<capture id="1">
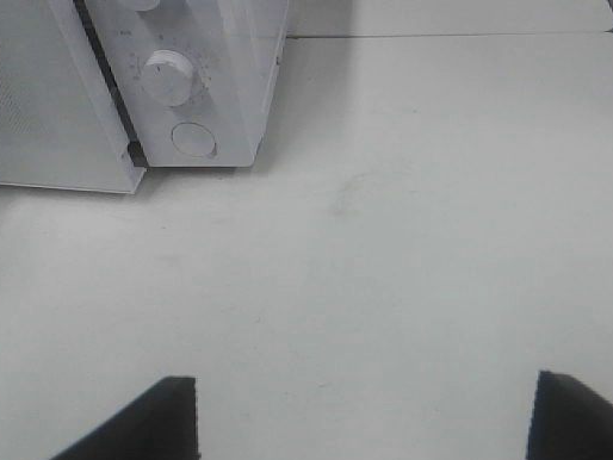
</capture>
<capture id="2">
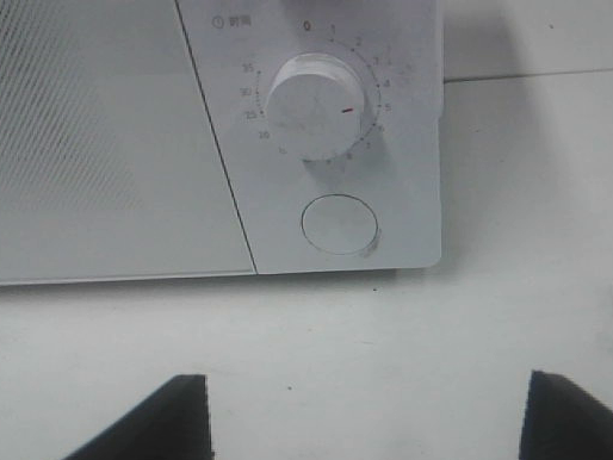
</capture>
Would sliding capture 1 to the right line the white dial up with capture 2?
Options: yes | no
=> yes
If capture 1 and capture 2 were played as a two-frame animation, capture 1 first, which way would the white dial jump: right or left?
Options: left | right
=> right
